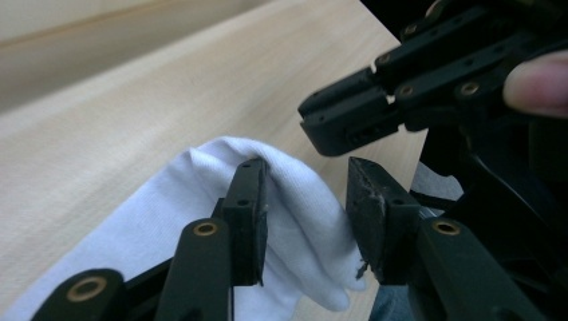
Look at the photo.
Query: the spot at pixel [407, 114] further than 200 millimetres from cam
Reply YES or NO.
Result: NO.
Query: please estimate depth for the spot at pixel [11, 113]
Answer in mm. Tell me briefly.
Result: Estimated at 124 millimetres.
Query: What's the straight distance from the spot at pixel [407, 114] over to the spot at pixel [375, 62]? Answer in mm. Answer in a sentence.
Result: The distance is about 32 millimetres.
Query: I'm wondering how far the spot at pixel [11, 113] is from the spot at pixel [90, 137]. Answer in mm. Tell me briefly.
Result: Straight line: 30 millimetres.
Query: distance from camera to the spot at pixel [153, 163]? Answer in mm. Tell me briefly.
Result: Roughly 146 millimetres from the viewpoint.
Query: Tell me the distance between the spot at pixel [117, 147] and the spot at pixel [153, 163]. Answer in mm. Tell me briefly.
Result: About 18 millimetres, straight-line.
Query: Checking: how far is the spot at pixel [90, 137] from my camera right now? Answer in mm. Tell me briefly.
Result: 136 millimetres or so.
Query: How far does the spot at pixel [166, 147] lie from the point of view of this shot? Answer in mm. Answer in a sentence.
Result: I'd estimate 153 millimetres.
